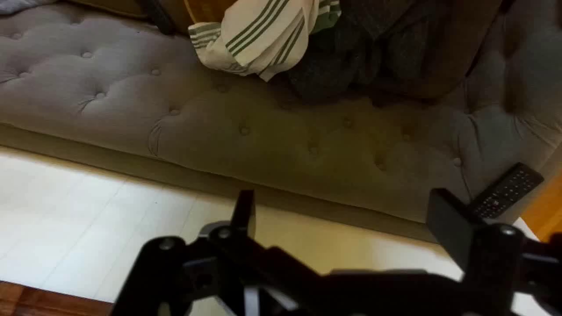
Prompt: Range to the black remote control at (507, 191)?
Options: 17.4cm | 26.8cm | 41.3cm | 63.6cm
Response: 63.6cm

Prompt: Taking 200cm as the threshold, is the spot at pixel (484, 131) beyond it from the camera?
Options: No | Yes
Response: No

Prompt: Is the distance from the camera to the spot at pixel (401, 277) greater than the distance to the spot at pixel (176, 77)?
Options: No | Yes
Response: No

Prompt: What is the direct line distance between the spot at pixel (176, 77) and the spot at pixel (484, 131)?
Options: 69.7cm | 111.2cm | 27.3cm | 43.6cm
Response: 69.7cm

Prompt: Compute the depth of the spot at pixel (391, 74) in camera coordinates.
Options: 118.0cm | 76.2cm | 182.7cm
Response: 76.2cm

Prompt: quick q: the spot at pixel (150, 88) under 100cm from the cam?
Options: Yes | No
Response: Yes

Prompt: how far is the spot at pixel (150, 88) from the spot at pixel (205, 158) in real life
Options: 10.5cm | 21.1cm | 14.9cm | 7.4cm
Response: 21.1cm

